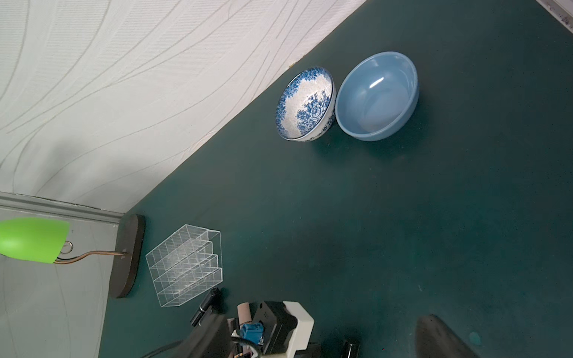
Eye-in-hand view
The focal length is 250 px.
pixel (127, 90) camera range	586 mm
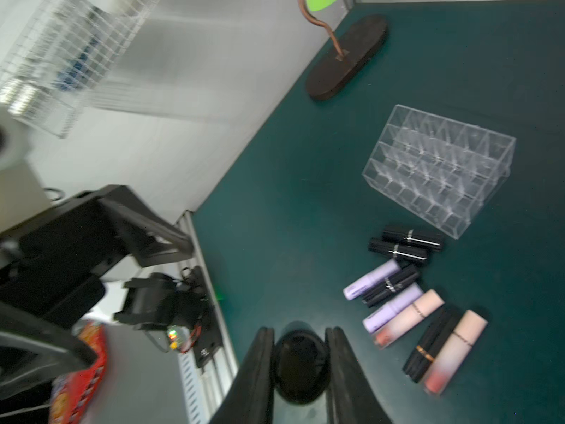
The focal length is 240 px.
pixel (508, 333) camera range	234 mm
